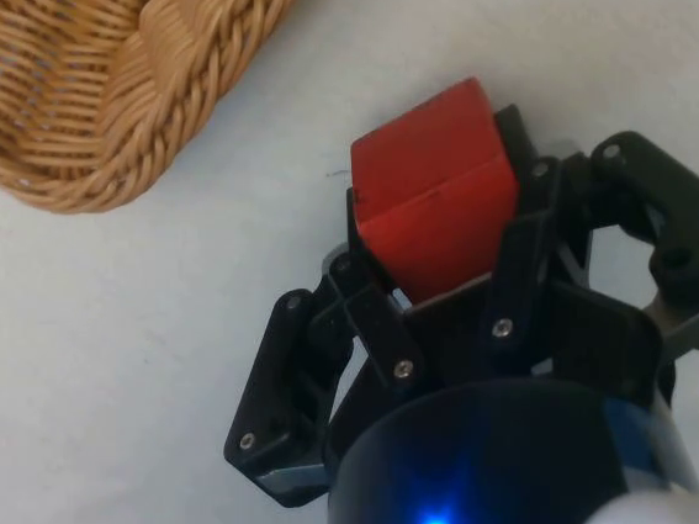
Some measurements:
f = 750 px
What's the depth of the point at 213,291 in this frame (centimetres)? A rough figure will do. 35
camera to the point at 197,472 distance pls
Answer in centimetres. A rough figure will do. 43
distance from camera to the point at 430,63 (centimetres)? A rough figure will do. 28
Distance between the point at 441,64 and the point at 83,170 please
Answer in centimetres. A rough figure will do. 13
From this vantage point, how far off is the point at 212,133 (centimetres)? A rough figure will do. 30
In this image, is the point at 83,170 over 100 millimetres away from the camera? Yes.
